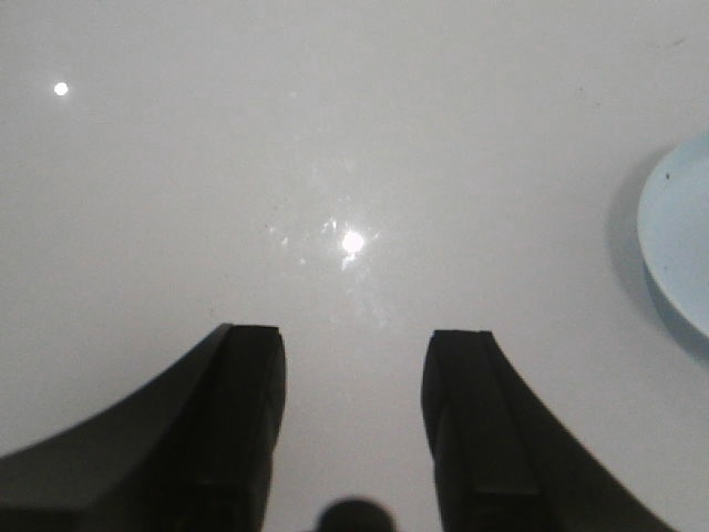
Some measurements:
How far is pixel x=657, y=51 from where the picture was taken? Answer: 0.459 m.
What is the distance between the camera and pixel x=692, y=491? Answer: 0.313 m.
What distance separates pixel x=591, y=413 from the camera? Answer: 0.342 m.
